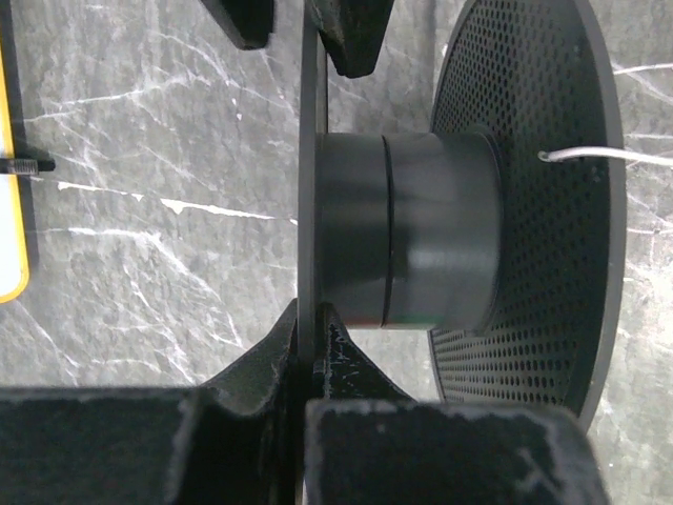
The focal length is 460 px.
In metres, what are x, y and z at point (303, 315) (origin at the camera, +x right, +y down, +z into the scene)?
(-0.008, 0.014, 0.104)

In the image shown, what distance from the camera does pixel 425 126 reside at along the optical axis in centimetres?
27.8

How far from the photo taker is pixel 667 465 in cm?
27.8

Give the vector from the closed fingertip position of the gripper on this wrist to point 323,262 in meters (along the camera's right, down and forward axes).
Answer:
(0.002, -0.015, 0.007)

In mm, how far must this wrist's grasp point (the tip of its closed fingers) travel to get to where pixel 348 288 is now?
16

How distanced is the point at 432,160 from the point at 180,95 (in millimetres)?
237

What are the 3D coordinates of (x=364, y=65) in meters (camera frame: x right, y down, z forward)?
(0.007, -0.046, 0.113)

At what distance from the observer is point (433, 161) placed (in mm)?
167

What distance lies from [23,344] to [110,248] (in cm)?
18.5

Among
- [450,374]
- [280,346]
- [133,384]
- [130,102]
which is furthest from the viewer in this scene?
[133,384]

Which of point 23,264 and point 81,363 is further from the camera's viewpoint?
point 81,363

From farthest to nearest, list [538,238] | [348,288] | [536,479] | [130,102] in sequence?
[130,102] > [348,288] > [538,238] > [536,479]

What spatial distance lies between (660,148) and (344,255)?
0.196m

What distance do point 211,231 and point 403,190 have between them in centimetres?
22.7

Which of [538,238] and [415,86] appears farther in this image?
[415,86]

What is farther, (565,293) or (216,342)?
(216,342)

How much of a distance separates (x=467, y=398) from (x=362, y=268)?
0.236ft

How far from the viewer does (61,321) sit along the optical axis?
0.443m

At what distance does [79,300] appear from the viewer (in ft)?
1.396

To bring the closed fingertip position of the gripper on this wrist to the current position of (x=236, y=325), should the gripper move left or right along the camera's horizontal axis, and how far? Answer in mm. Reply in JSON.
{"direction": "left", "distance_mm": 75}

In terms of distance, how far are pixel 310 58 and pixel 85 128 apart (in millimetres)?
338

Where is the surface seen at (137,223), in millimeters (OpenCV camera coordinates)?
(-166, -24, 377)

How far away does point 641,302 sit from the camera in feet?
0.855

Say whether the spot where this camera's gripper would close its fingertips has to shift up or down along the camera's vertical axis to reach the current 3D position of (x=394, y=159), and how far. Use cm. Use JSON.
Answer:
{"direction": "up", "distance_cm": 5.3}

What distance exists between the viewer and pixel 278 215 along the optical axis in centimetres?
32.9

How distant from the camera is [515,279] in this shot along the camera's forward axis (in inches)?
5.66

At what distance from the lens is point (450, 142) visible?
0.572ft
